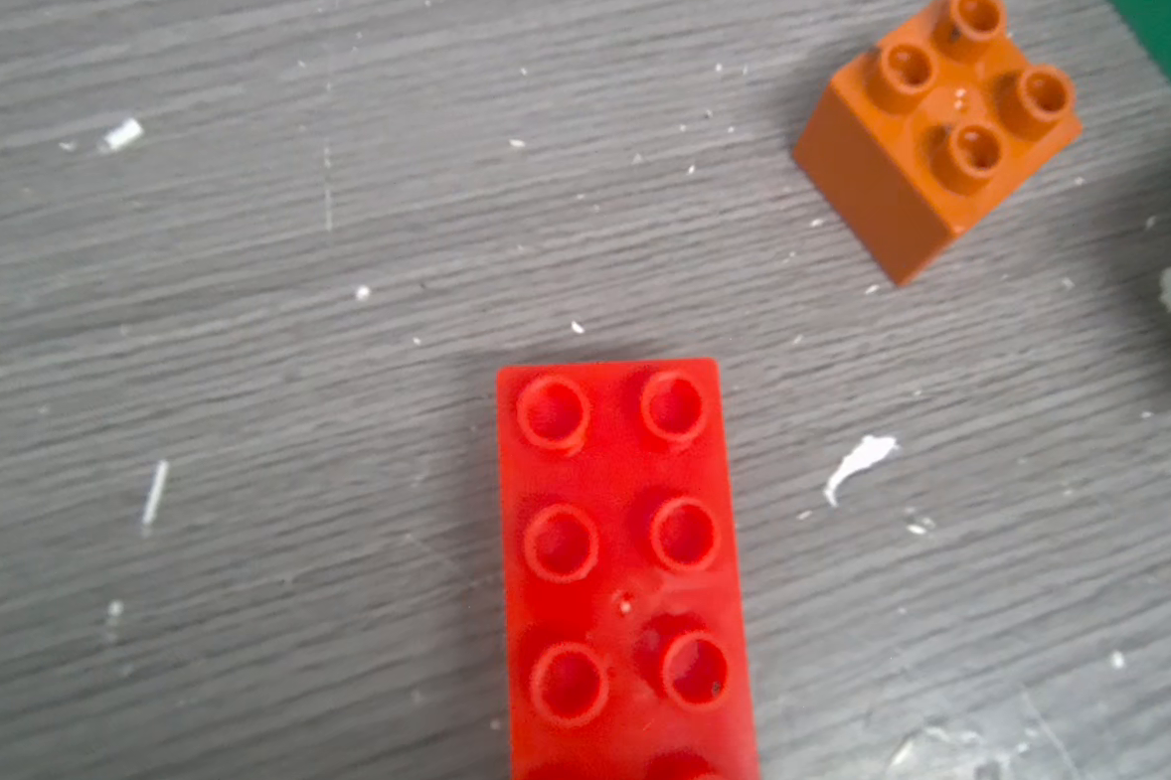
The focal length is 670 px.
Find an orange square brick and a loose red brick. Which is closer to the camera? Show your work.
Orange square brick: pixel (936, 123), depth ≈ 10.7 cm
Loose red brick: pixel (623, 610), depth ≈ 8.6 cm
Depths: 8.6 < 10.7
Closer: loose red brick
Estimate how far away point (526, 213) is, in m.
0.11
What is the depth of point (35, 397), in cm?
9.9
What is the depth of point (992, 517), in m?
0.12
